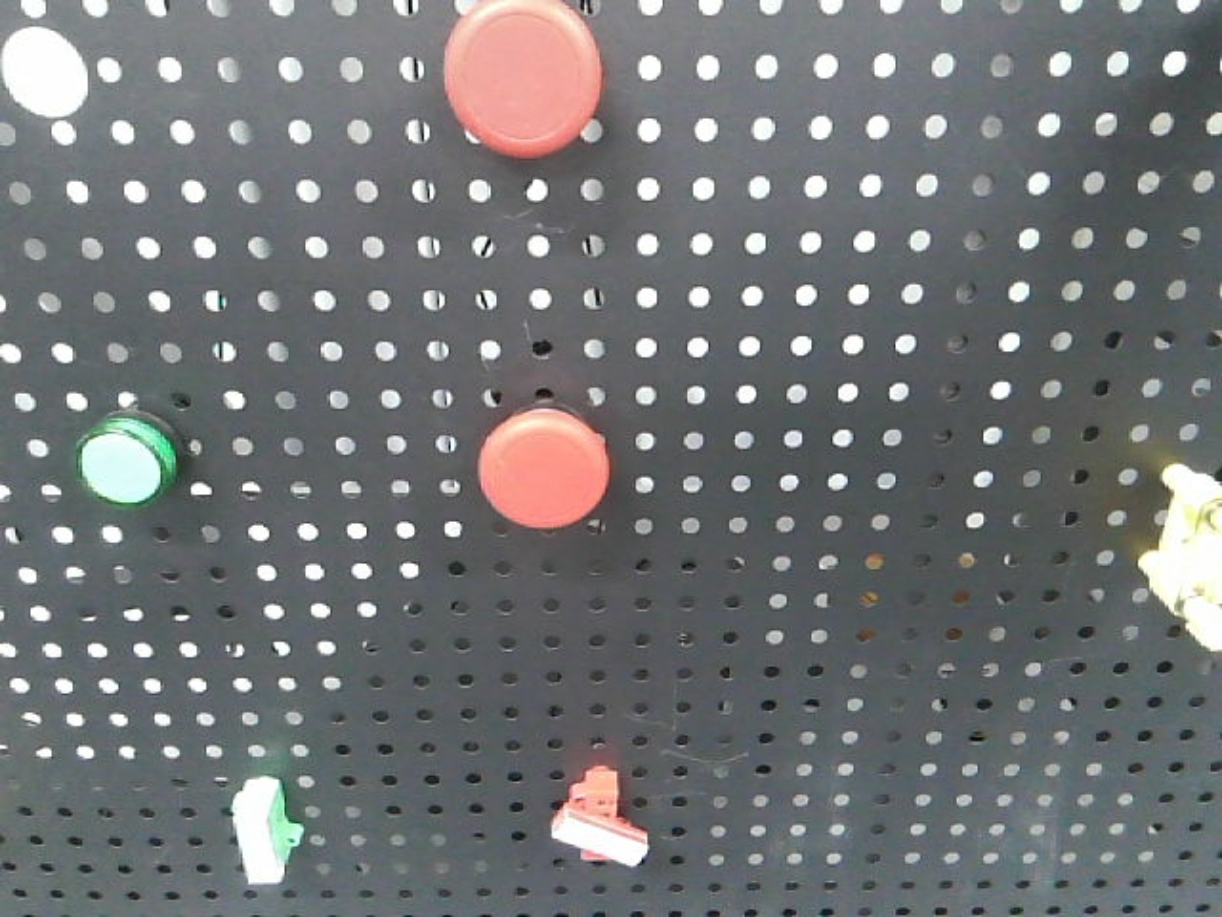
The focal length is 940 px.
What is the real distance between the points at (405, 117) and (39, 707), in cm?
25.3
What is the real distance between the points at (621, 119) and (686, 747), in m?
0.23
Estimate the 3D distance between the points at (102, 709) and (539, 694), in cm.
16.0
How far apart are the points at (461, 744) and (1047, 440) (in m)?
0.23
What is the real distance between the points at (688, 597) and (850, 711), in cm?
8.3
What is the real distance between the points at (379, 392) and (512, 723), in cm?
13.7
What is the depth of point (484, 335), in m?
0.28
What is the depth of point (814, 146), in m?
0.26
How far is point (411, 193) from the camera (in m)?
0.26
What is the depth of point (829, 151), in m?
0.26
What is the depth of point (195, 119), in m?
0.26
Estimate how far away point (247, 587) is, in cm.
32.1
